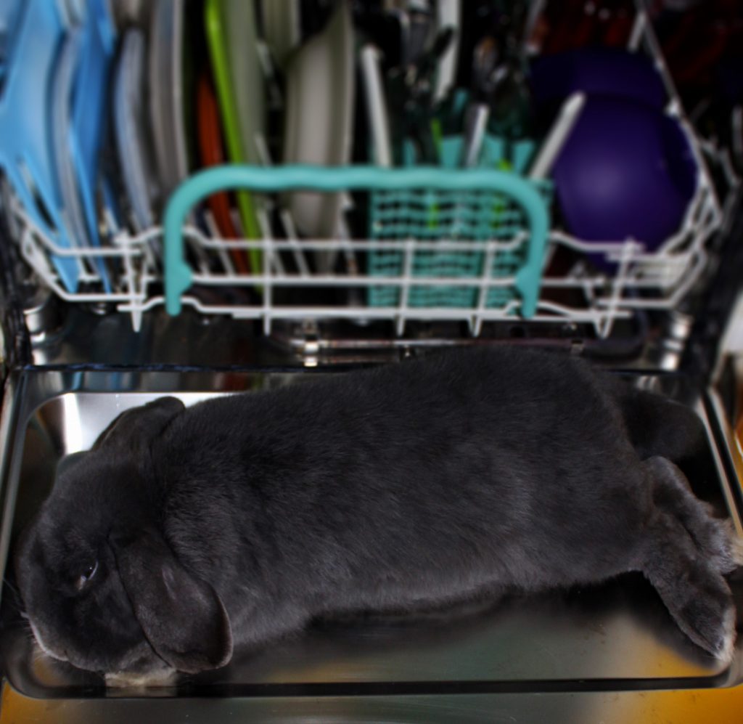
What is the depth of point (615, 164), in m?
1.021
